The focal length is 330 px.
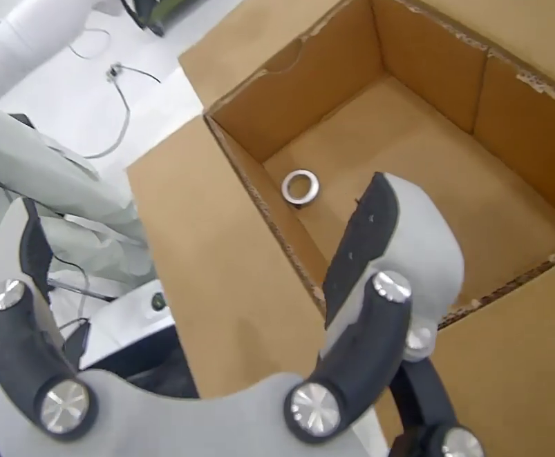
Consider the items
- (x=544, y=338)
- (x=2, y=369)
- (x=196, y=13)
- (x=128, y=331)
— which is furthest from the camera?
(x=196, y=13)

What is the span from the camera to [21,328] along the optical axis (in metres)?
0.065

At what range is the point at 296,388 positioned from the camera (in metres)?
0.064

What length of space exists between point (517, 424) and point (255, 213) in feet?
0.755

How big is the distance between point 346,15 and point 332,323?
382 mm

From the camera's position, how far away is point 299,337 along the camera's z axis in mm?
279

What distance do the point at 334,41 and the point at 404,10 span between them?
0.296 feet

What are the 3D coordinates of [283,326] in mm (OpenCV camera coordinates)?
(3, 79, 284)

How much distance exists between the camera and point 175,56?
150.4 centimetres

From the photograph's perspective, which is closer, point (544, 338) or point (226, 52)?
point (544, 338)

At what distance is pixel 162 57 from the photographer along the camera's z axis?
1541mm

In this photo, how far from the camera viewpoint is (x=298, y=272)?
0.296 meters

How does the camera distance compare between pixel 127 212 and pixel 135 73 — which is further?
pixel 135 73

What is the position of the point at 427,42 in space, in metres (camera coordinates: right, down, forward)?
(0.150, -0.184, 0.330)

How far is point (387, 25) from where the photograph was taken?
365mm

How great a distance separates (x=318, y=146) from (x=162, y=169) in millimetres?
234

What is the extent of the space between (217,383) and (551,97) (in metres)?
0.336

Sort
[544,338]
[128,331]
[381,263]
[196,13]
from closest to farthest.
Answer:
[381,263]
[544,338]
[128,331]
[196,13]

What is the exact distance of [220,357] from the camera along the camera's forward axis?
0.957 feet

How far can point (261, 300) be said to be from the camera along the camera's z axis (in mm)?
295

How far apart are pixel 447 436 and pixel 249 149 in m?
0.431

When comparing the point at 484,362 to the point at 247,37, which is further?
the point at 247,37

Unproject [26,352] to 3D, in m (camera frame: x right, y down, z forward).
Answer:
(-0.052, 0.027, 0.062)
